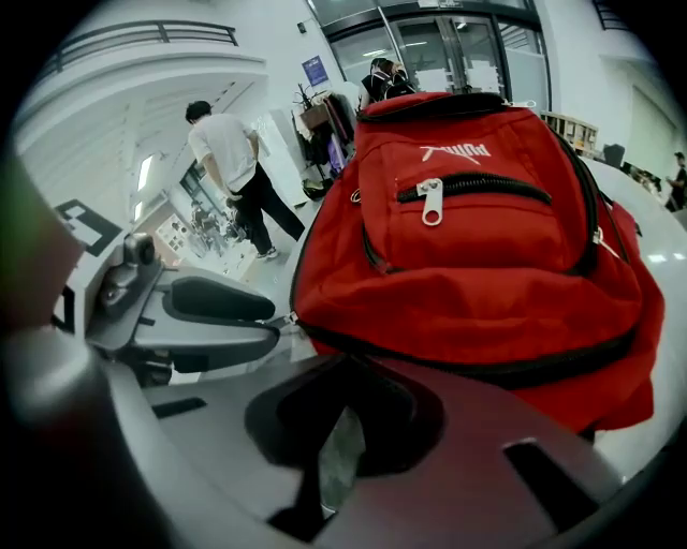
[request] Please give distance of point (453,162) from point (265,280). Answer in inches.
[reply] 74.6
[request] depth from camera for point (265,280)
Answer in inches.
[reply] 66.7
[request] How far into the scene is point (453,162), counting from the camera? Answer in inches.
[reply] 3.9
